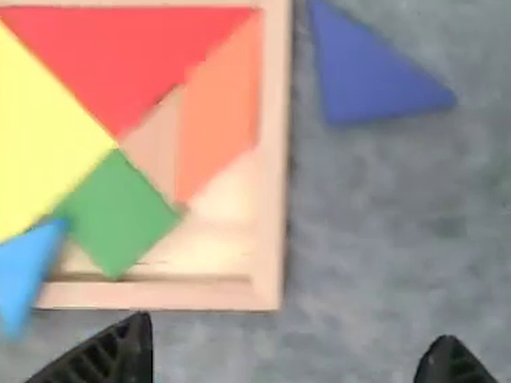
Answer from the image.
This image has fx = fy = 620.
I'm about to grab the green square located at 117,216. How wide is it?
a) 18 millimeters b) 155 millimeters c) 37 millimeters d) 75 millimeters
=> c) 37 millimeters
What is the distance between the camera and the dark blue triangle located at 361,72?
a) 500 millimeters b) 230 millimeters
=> b) 230 millimeters
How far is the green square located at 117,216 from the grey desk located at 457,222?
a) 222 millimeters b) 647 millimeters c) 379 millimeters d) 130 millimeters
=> d) 130 millimeters
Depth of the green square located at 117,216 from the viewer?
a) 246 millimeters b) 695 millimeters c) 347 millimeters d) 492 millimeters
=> a) 246 millimeters
